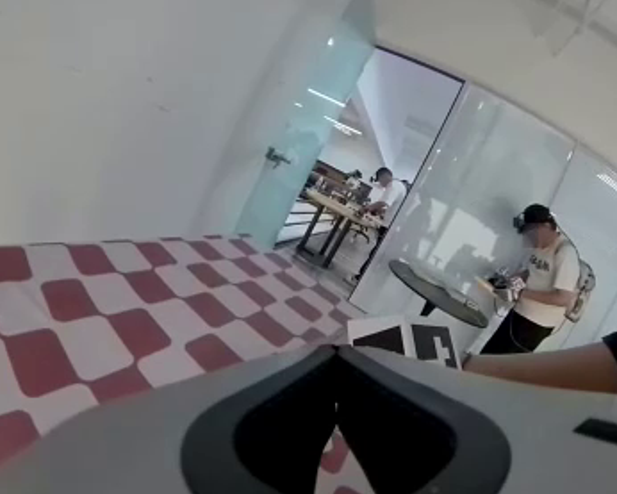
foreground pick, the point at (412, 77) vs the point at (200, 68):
The point at (200, 68).
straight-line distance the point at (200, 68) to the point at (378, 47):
1.90 meters.
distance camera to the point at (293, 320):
0.57 meters.
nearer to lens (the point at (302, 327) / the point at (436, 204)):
The point at (302, 327).
